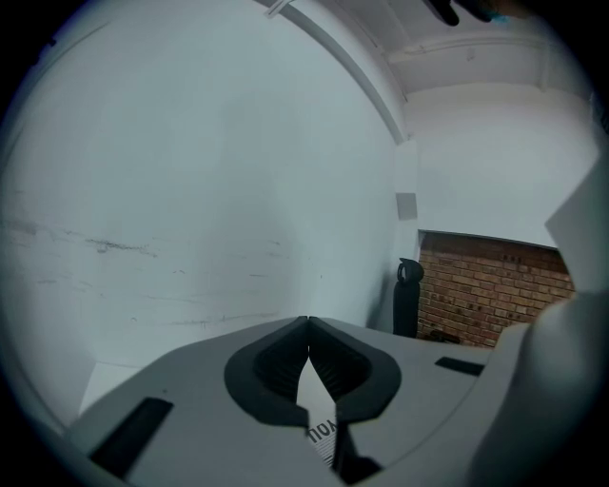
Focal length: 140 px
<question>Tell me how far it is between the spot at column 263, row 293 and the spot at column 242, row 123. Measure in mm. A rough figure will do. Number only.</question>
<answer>434</answer>
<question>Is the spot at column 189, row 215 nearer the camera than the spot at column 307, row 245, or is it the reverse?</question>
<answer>spot at column 189, row 215</answer>
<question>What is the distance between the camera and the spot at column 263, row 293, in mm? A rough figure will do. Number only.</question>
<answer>356</answer>
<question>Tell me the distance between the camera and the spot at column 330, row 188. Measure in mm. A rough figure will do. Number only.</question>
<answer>482</answer>
